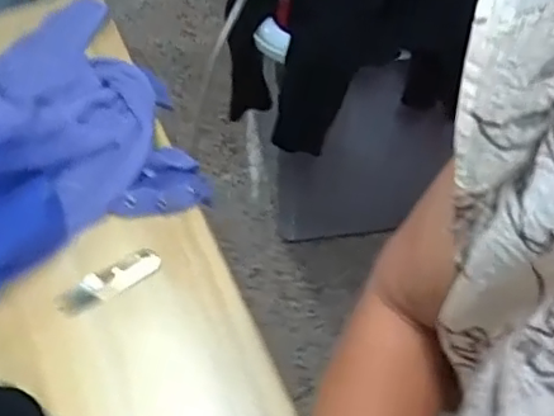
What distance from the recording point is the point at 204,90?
1.774 meters

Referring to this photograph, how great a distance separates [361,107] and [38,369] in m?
0.634

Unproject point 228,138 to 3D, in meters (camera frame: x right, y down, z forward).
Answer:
(-0.115, -0.164, 1.685)

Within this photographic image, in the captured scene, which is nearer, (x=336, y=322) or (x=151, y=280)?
(x=151, y=280)

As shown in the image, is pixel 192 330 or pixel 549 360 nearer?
pixel 549 360

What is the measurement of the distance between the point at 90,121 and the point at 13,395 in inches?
12.08

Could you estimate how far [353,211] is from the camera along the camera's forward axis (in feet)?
4.677

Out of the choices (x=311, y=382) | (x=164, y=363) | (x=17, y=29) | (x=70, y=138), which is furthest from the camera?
(x=311, y=382)

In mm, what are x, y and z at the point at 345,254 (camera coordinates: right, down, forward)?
(143, 97, 1484)

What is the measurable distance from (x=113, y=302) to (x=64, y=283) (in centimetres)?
5.2

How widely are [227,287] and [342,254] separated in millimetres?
808

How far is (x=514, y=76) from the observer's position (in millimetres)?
263

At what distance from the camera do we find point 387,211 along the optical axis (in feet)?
4.609

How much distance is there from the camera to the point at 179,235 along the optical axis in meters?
0.704

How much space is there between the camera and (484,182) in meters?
0.281

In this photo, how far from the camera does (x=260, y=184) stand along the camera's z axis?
5.234 feet

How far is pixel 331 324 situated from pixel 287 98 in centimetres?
57.7

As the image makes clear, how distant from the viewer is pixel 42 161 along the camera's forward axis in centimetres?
69.0

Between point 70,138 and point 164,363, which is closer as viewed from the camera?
point 164,363

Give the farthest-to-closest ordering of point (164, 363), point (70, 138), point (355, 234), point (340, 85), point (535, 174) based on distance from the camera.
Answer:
point (355, 234)
point (340, 85)
point (70, 138)
point (164, 363)
point (535, 174)

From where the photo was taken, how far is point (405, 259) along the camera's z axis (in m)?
0.374

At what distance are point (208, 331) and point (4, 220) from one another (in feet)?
0.714

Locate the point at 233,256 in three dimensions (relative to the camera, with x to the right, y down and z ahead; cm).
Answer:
(-9.1, 10.3, 149.6)
